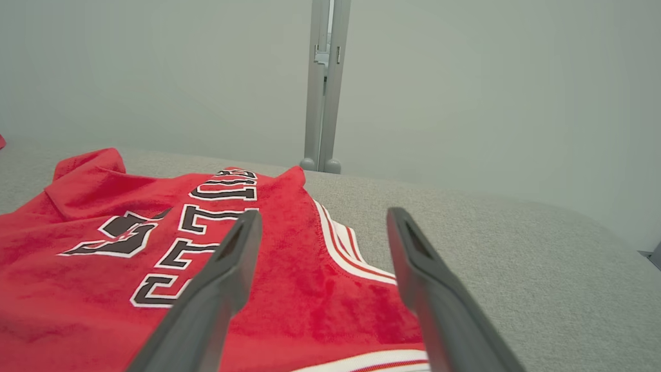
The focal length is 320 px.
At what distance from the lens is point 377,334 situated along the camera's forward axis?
21.4 centimetres

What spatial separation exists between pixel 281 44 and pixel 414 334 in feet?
1.929

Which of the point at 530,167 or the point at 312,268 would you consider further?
the point at 530,167

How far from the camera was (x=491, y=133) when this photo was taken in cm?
65.8

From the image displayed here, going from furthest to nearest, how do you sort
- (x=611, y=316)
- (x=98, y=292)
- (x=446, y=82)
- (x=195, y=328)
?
1. (x=446, y=82)
2. (x=611, y=316)
3. (x=98, y=292)
4. (x=195, y=328)

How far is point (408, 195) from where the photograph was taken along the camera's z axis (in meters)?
0.418

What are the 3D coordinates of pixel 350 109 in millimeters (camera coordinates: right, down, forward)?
(41, -156, 659)

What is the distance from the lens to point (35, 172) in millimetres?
369

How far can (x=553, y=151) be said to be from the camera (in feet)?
2.178

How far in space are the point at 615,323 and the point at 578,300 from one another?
31 millimetres

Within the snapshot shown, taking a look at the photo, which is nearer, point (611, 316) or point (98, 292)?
point (98, 292)

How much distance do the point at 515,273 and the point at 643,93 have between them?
1.808 feet

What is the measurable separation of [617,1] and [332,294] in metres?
0.665

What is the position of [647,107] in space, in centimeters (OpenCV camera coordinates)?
(59.7, -14.7, 60.7)

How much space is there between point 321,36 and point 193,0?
26.0cm

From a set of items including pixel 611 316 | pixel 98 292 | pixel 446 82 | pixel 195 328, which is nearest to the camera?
pixel 195 328

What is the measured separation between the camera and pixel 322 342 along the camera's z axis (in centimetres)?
20.6

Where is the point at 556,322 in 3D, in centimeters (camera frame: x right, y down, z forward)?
(18.5, 11.2, 26.3)

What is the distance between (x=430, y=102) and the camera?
2.100 feet

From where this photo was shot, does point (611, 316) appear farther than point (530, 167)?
No

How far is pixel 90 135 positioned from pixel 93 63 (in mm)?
180

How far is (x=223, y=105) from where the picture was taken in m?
0.695

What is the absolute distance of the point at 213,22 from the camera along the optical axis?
614 millimetres
